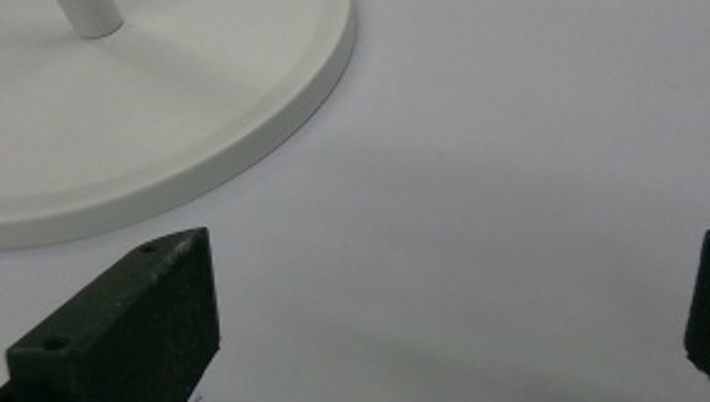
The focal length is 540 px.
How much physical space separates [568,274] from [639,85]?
0.08 metres

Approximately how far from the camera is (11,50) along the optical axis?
0.734ft

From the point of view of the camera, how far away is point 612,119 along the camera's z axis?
16.5 cm

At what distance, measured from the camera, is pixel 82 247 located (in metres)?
0.16

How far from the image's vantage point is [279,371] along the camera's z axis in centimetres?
12.6

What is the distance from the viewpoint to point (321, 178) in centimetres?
16.6

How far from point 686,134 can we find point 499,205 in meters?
0.07

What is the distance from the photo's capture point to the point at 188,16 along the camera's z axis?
8.76 inches

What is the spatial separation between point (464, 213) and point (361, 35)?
0.10m

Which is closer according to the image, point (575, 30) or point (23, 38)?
point (575, 30)

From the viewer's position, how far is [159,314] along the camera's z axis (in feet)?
0.25

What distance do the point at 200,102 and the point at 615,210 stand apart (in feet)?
0.44

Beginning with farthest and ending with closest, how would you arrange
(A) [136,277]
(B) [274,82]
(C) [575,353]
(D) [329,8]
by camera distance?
1. (D) [329,8]
2. (B) [274,82]
3. (C) [575,353]
4. (A) [136,277]

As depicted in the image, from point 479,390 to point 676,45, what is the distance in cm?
15.0

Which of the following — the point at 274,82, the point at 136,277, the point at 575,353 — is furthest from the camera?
the point at 274,82

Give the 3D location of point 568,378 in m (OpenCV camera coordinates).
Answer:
(0.048, 0.040, 0.115)

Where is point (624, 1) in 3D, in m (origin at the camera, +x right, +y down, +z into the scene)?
(0.108, -0.080, 0.207)

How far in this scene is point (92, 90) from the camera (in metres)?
0.20

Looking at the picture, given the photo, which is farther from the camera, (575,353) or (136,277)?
(575,353)

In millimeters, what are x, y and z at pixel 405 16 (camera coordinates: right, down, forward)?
(21, -75, 218)

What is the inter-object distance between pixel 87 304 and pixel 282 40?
150mm

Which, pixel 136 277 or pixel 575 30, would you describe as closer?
pixel 136 277

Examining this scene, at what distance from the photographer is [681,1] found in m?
0.20
